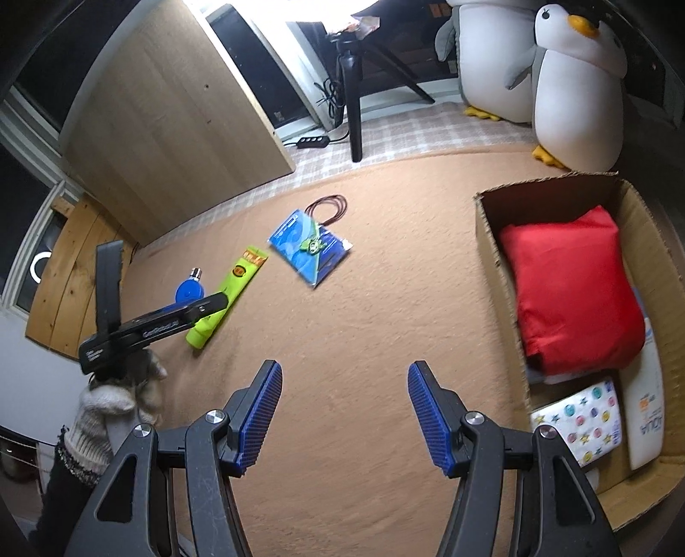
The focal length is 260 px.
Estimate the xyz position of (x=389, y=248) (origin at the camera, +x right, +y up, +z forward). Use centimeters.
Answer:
(4.5, 4.9, 25.6)

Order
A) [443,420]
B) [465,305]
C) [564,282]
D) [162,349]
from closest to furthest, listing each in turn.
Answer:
[443,420], [564,282], [465,305], [162,349]

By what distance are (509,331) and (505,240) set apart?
79mm

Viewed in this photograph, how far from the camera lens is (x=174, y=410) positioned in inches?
11.61

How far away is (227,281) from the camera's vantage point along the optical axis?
0.32 metres

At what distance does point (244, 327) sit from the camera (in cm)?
29.4

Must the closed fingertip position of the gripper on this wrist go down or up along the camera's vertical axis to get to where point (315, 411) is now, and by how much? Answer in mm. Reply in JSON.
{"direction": "down", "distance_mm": 65}

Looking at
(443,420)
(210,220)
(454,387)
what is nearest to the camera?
(443,420)

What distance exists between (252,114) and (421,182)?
26.4 cm

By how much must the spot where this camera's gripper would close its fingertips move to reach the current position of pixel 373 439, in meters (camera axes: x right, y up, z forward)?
(0.023, -0.078, 0.062)

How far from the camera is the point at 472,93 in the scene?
259mm

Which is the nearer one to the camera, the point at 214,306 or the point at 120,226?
the point at 214,306

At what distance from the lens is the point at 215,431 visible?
0.217ft

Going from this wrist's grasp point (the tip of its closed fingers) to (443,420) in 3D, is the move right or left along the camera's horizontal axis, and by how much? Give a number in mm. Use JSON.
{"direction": "right", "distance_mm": 31}

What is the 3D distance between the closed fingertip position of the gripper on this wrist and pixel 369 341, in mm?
100

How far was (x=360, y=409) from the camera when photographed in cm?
20.6

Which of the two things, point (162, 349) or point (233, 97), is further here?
point (162, 349)

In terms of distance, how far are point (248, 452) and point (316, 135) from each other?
0.50 metres

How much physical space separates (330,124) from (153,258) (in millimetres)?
502

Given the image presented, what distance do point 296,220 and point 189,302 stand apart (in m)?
0.16

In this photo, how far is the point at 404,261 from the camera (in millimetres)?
244

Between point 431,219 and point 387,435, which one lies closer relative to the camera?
point 387,435

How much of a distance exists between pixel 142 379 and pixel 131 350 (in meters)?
0.05

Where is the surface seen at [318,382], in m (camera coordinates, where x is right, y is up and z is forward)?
(-0.023, -0.077, 0.231)

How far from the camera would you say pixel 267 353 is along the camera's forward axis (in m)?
0.27

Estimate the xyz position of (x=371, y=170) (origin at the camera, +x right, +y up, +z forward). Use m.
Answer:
(0.036, 0.165, 0.315)

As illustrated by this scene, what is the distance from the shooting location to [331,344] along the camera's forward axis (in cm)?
24.1
